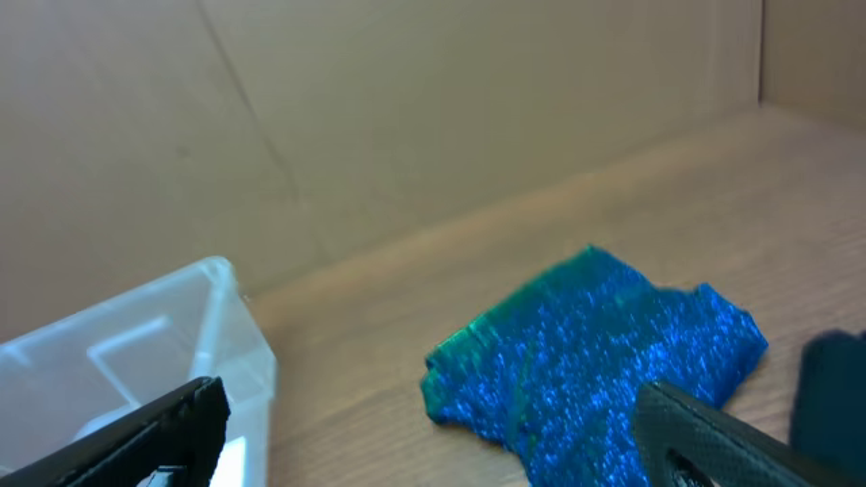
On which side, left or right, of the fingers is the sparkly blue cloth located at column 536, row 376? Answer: In this image, the sparkly blue cloth located at column 536, row 376 sits on the gripper's right.
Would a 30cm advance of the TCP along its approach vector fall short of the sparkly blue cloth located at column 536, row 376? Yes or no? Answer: No.
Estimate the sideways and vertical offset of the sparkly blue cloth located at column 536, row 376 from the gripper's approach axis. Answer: The alignment correction needed for the sparkly blue cloth located at column 536, row 376 in the gripper frame is 8.3cm to the right and 16.8cm down.
